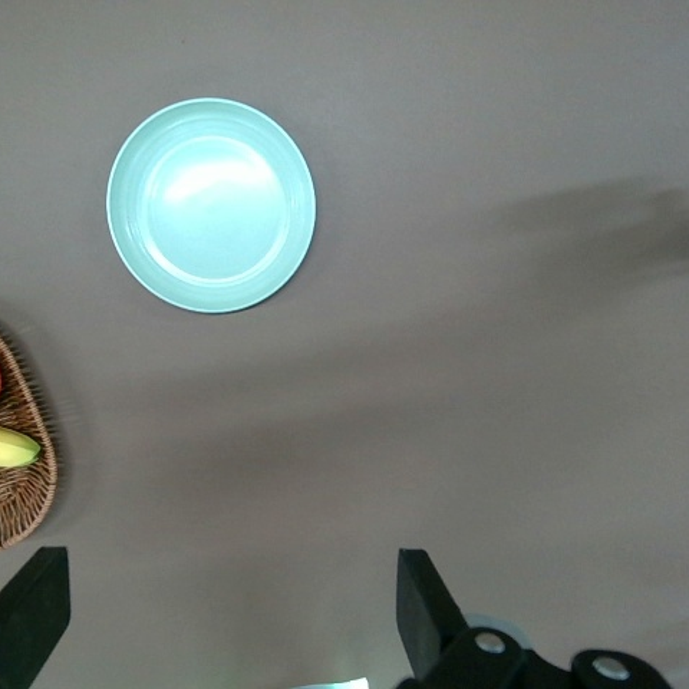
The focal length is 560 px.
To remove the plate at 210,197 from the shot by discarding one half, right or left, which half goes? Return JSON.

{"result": "left"}

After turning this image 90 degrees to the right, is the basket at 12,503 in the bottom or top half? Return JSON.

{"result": "top"}

